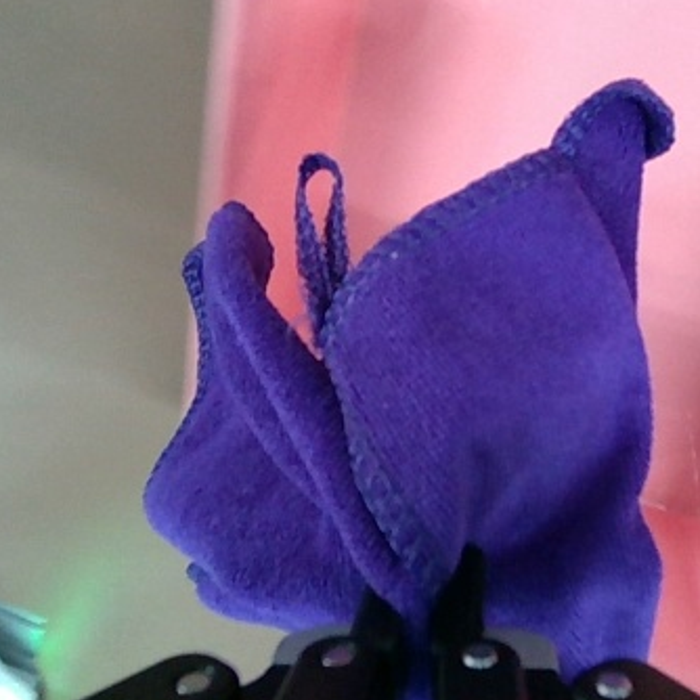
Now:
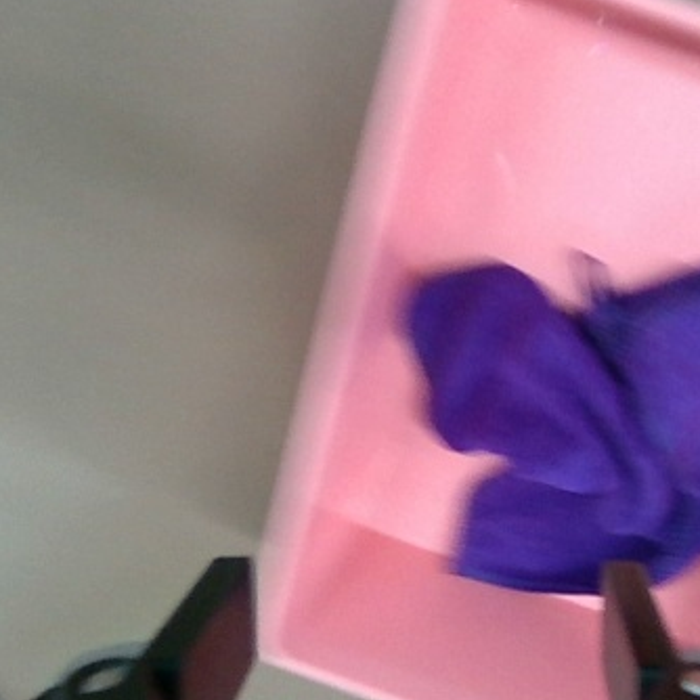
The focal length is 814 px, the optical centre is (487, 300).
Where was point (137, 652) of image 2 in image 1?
on the gripper
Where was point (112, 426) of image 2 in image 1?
[20, 302]
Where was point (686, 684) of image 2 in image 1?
on the gripper
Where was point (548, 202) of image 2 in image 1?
[488, 3]
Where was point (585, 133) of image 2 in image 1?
out of view
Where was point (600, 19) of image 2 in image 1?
out of view
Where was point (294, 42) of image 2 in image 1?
out of view
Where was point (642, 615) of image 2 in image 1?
on the gripper
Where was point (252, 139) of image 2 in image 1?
out of view
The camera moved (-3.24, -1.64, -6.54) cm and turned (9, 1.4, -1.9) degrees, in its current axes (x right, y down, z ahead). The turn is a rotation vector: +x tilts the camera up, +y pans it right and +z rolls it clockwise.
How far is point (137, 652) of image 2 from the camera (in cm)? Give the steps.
Match in image 1: it moves with the camera, so can't triangulate
Estimated depth ≈ 12.1 cm
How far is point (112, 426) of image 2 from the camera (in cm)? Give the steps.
Match in image 1: (20, 302)
Lens distortion: small
Corrected for the turn = (20, 302) rotated by (-9, -1.4, 1.9) degrees = (-14, 416)
Disparity in x = -14 - 112 = -126 px
Pixels from centre = -14 - 487 = -501 px
Depth = (focal length · move right - pixels from centre · move ahead) / disparity = (814 · (-3.24) - (-501) · (-6.54)) / (-126) = (-2637.36 - 3276.54) / (-126) = -5913.9 / (-126) = 46.9 cm
